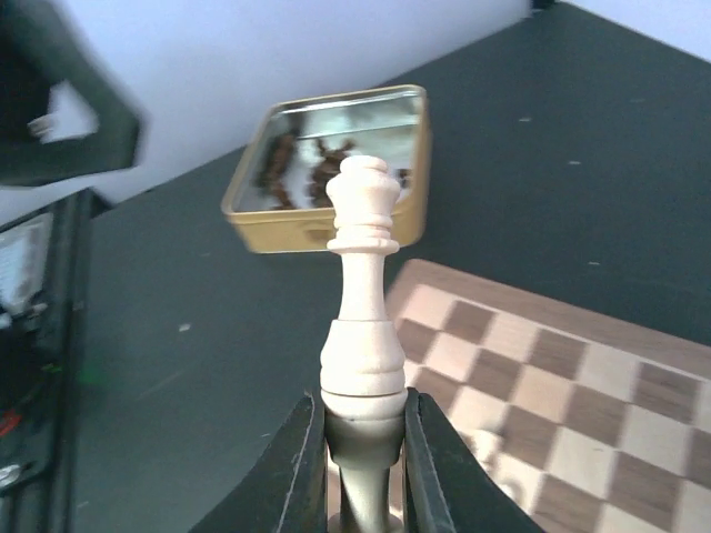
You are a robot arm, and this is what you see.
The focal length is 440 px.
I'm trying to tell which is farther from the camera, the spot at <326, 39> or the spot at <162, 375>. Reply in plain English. The spot at <326, 39> is farther.
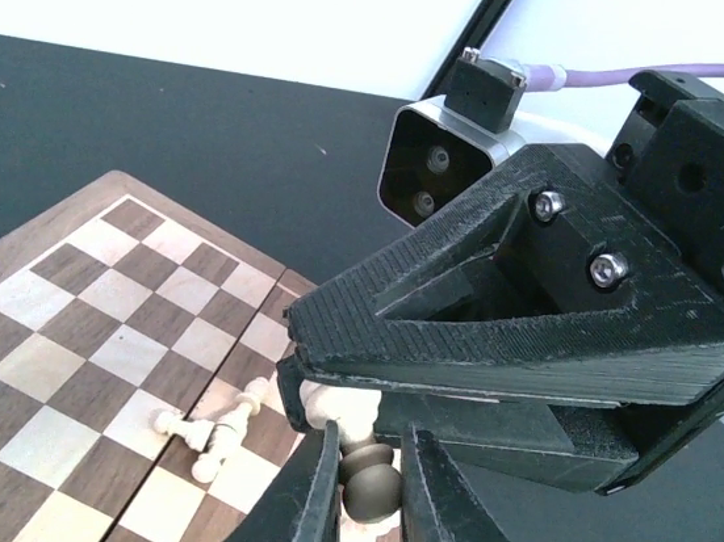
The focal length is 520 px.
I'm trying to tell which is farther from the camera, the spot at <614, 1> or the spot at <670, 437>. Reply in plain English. The spot at <614, 1> is farther.
